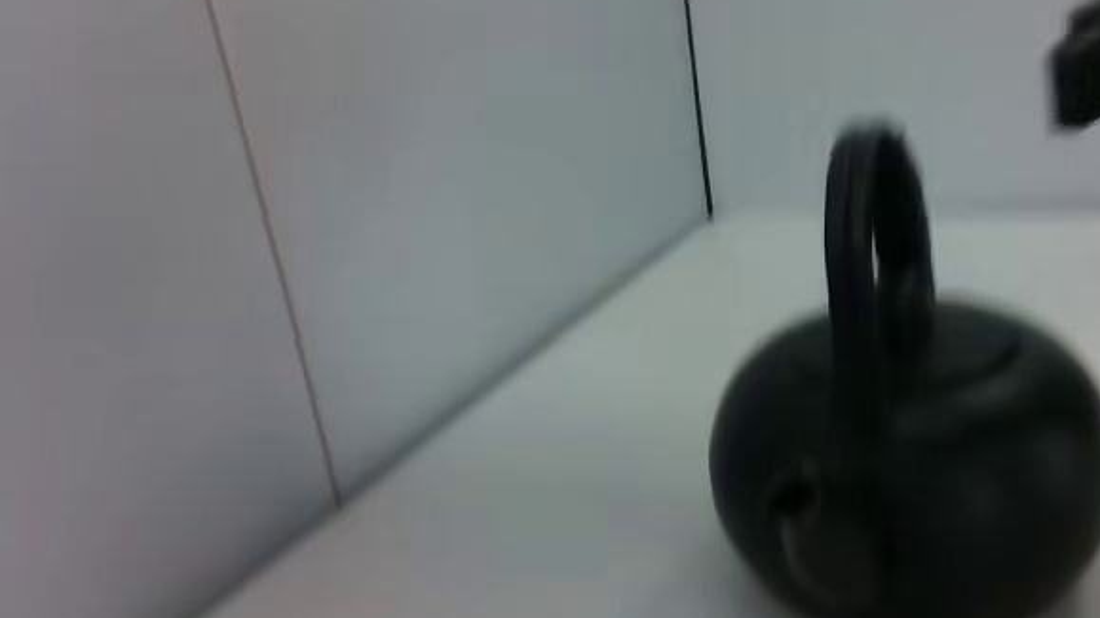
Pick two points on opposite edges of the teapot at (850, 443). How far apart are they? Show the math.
Actual size ≈ 11.6 cm
Edges: (731, 537), (1014, 316)
Size in pixels = √((1014 − 731)² + (537 − 316)²) = 359 px
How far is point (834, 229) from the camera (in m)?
0.336
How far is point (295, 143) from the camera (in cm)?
50.5
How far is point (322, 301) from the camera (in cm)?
52.6
